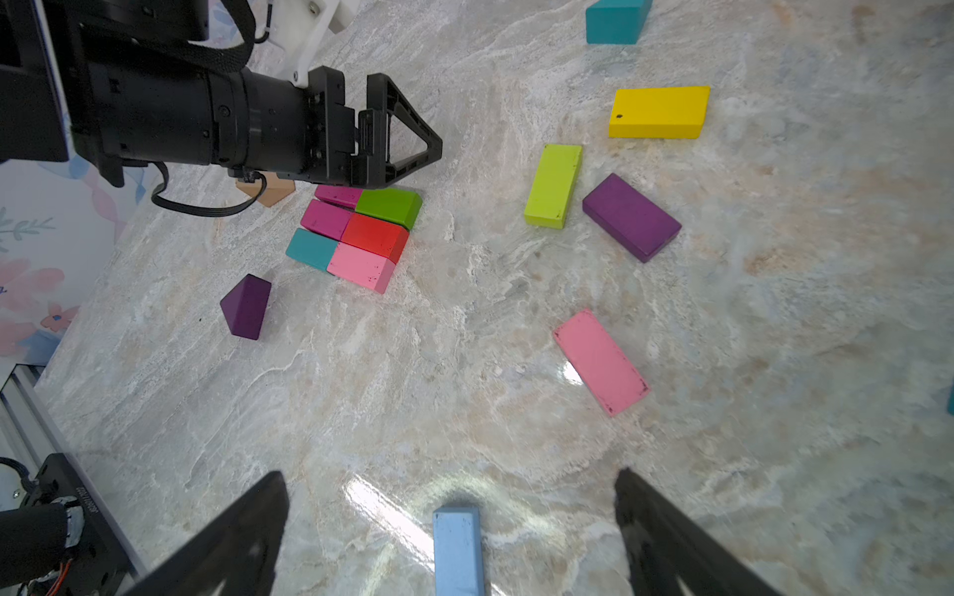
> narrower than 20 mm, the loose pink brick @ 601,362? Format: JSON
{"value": false}
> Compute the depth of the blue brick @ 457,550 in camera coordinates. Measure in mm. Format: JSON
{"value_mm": 211}
